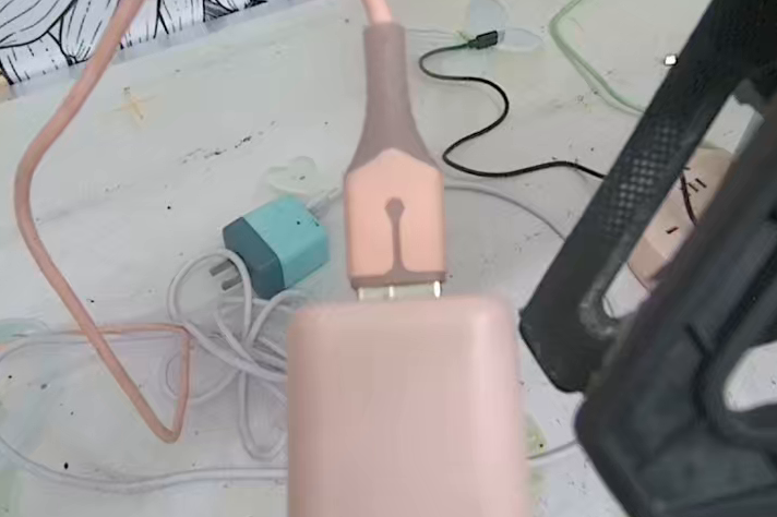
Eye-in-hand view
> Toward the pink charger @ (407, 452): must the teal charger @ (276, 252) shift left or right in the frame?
right
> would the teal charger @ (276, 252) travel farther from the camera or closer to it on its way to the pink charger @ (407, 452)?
closer
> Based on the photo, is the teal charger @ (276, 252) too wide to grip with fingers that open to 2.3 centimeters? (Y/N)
Y
